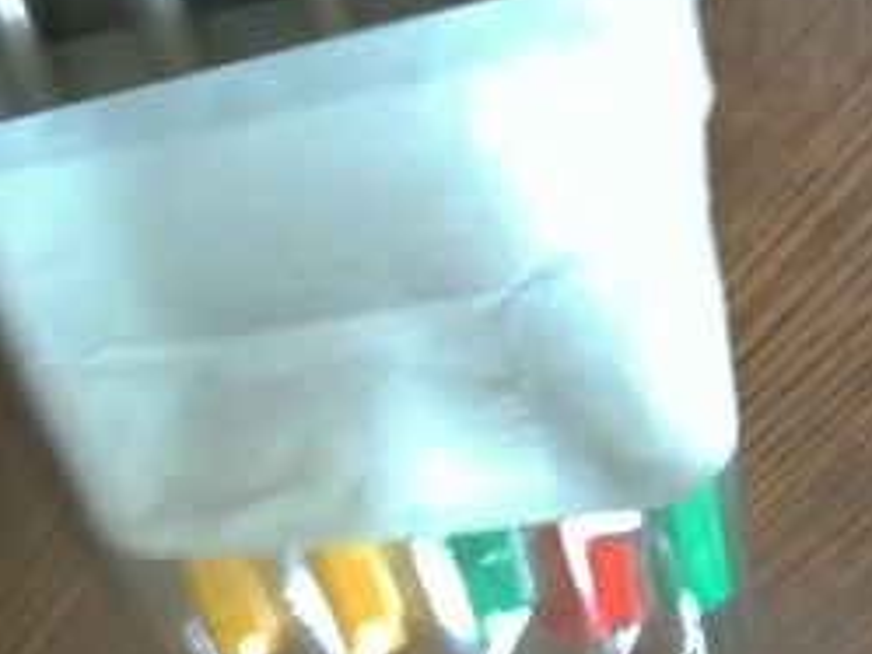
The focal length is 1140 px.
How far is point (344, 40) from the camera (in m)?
0.090
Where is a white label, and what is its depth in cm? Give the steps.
Location: (337, 260)
Opposite edges: (17, 363), (704, 226)
Size in pixels = √((704 - 17)² + (363 - 226)²) = 701 px
Actual size ≈ 6.8 cm
Depth = focal length · actual size / size in pixels = 1140 · 6.8 / 701 = 11.1 cm
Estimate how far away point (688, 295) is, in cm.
10.6
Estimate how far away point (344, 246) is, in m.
0.102
